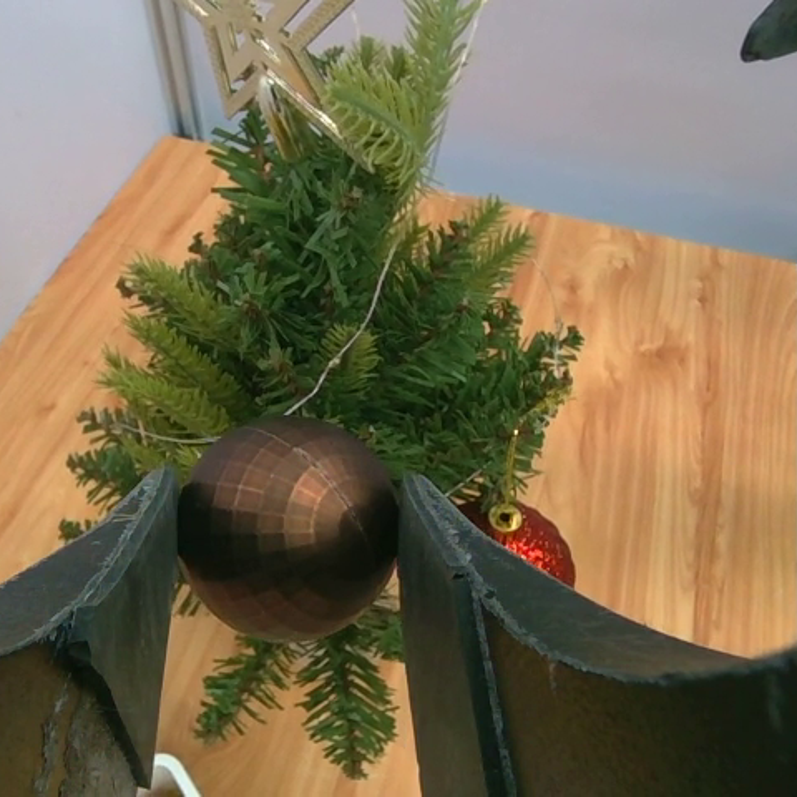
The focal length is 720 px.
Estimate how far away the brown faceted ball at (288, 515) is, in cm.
14.3
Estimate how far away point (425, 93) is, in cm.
19.9
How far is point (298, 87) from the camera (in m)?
0.18
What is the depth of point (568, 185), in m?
0.78
